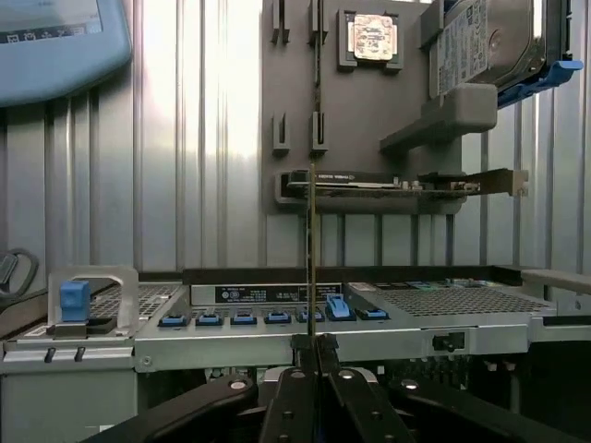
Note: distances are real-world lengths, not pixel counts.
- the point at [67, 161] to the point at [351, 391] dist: 0.346 m
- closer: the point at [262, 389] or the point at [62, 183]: The point at [262, 389]
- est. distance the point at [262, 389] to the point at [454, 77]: 0.318 m
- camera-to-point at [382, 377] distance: 0.349 m
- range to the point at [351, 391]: 0.096 m
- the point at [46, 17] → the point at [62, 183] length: 0.140 m
